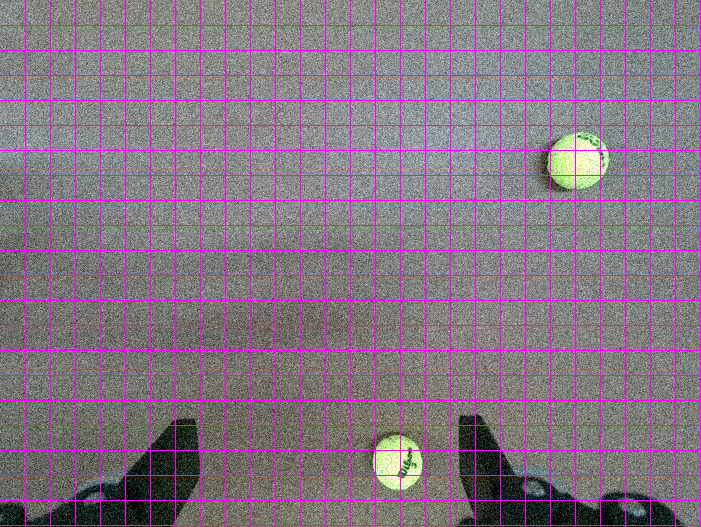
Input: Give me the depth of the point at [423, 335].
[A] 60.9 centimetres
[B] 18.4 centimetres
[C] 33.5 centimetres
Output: [A]
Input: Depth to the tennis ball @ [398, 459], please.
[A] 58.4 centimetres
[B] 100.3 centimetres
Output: [A]
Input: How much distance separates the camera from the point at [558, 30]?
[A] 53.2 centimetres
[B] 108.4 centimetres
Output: [A]
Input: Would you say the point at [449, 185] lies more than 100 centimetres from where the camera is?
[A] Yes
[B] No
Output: [B]
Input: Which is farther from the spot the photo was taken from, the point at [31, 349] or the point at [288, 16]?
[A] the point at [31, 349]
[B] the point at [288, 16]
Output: [A]
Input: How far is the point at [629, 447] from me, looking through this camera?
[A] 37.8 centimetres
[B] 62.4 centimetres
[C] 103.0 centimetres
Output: [B]
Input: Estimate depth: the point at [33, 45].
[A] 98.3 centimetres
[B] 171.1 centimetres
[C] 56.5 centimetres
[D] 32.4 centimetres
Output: [C]
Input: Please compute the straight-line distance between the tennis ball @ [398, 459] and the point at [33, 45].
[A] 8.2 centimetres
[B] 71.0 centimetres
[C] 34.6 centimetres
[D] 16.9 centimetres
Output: [B]
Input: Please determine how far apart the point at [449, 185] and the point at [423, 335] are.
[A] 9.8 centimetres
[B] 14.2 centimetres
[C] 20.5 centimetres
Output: [C]
